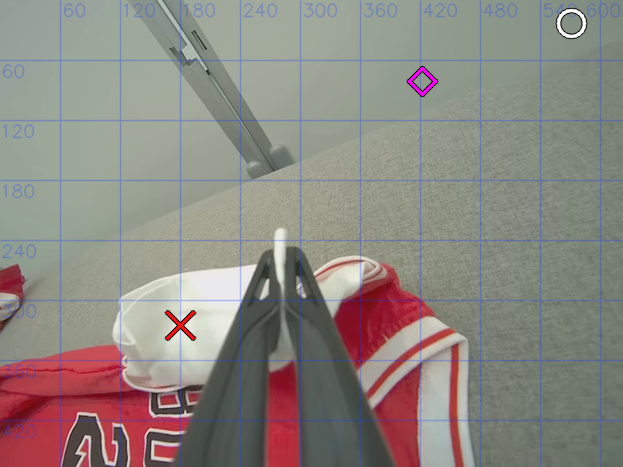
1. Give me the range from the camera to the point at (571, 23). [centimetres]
about 54.0 cm
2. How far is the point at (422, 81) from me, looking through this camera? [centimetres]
about 59.6 cm
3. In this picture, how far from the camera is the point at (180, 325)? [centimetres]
about 13.1 cm
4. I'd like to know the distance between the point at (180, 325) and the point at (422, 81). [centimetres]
about 61.3 cm
